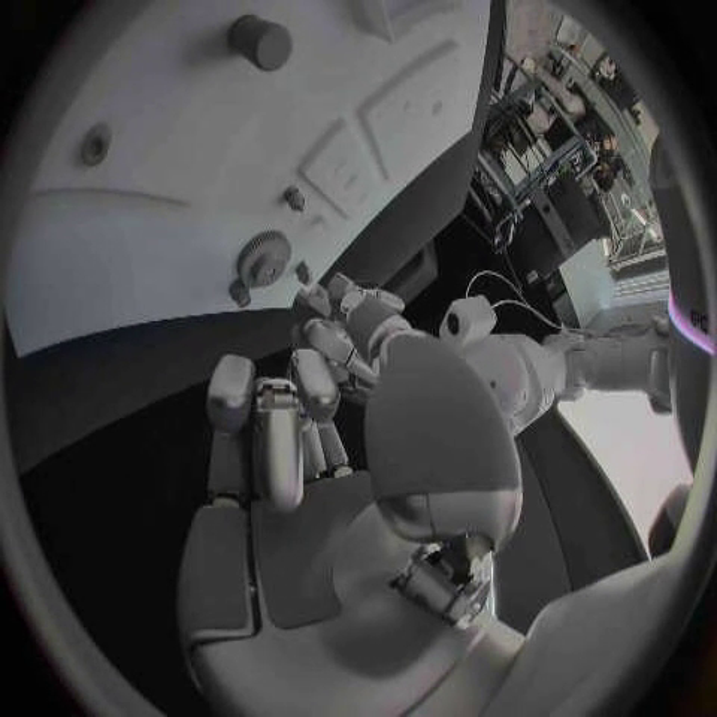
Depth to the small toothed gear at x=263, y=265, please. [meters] 0.177m.
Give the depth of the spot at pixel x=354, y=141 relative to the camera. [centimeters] 13.5cm.
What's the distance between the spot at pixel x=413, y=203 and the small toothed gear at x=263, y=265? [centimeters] 29.4cm.
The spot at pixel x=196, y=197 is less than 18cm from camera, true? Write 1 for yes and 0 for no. 1
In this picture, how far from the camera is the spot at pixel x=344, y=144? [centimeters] 13.1cm.
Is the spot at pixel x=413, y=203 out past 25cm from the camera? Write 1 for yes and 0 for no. 1
